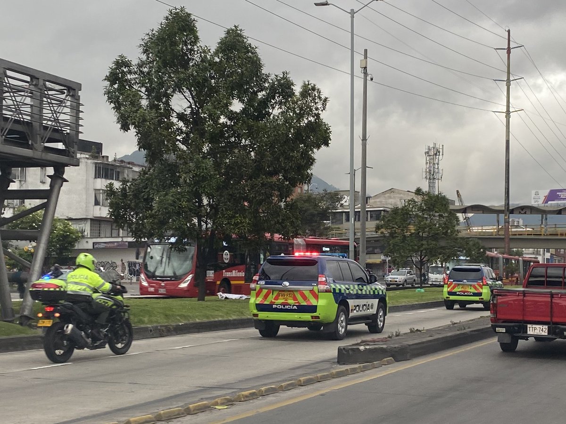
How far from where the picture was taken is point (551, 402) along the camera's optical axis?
9.01 meters

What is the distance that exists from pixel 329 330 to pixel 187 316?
491cm

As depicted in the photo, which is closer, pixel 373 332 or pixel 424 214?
pixel 373 332

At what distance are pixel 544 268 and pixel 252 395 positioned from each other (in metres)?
10.3

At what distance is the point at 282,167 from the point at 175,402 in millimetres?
16607

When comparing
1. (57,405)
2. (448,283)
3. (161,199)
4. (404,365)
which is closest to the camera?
(57,405)

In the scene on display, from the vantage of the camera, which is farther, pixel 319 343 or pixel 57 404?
pixel 319 343

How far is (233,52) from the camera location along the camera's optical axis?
1006 inches

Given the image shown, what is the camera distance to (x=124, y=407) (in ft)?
28.2

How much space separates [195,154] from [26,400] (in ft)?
51.6

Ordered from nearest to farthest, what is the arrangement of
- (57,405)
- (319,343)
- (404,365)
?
(57,405) → (404,365) → (319,343)

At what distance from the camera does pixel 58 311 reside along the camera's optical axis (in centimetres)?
1241

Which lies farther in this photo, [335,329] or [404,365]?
[335,329]

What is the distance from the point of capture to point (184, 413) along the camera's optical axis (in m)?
8.02

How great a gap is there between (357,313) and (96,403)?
9.99 metres

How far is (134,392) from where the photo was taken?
31.8ft

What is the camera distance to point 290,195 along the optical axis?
26.2 meters

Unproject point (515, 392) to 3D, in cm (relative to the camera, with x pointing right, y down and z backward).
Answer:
(295, 229, -973)

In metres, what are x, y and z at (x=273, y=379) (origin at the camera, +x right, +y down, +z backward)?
(-0.14, 2.39, -10.87)

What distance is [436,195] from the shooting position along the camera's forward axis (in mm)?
53156

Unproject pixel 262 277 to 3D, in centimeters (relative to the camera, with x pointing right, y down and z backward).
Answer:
(-45, 147, -1727)

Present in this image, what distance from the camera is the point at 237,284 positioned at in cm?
3522

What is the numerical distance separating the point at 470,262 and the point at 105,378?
53.1 m
